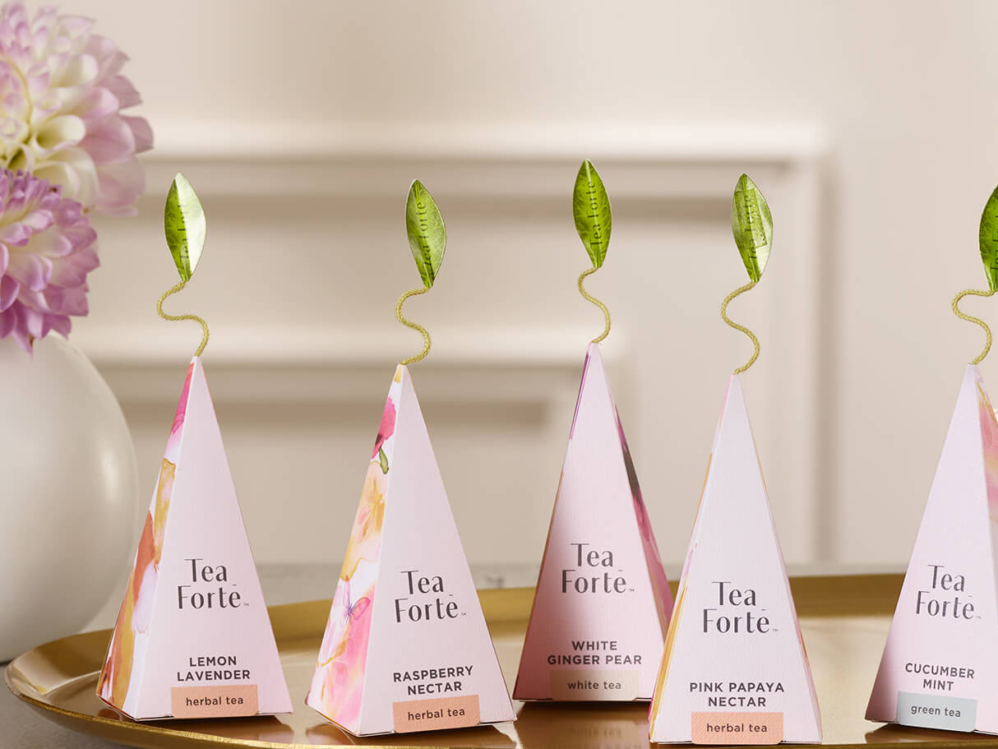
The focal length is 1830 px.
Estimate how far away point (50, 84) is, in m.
0.633
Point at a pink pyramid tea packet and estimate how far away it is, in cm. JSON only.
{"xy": [193, 561], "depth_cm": 53.0}
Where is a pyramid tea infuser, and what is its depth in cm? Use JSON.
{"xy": [736, 580], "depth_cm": 50.8}
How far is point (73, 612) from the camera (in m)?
0.657
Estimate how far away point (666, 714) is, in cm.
50.4
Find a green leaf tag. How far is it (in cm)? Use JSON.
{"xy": [997, 236], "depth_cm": 50.5}
